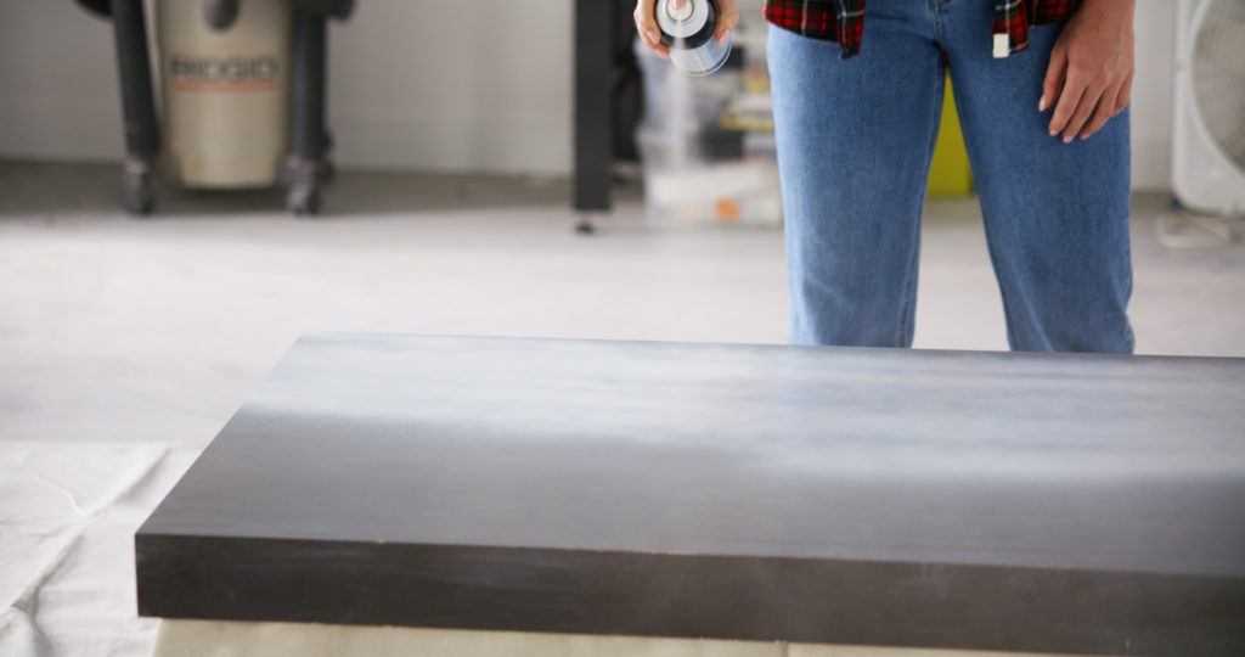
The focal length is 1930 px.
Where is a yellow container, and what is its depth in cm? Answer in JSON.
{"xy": [950, 155], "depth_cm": 484.2}
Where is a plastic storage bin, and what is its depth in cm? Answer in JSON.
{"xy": [710, 140], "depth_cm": 446.5}
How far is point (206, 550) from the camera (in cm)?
193.1
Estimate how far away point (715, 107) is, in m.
4.44
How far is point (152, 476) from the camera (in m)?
2.98
